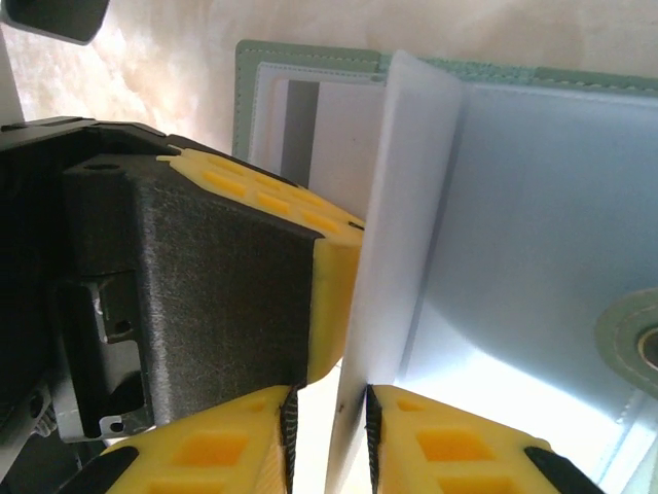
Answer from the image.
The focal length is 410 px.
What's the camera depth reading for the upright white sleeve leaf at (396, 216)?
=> 8.3 centimetres
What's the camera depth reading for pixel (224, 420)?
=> 7.3 centimetres
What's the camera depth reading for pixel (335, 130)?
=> 13.2 centimetres
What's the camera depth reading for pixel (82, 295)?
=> 8.1 centimetres
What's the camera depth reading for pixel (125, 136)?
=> 9.3 centimetres
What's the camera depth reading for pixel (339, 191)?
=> 13.6 centimetres
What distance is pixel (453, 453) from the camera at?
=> 7.1 centimetres
